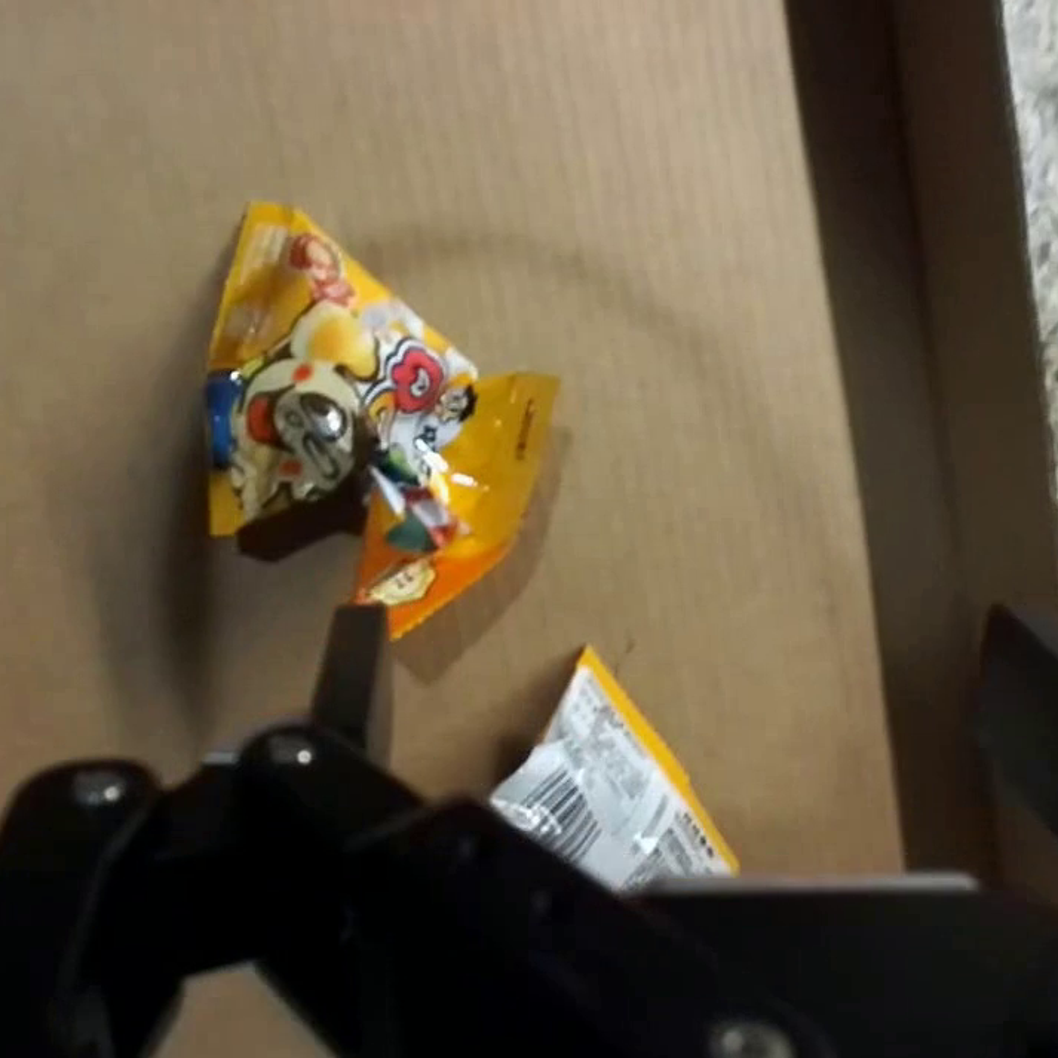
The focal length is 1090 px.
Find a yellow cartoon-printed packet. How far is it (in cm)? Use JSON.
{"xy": [358, 417], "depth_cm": 24.5}
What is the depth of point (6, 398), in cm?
27.2
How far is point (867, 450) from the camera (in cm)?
34.5
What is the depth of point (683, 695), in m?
0.338
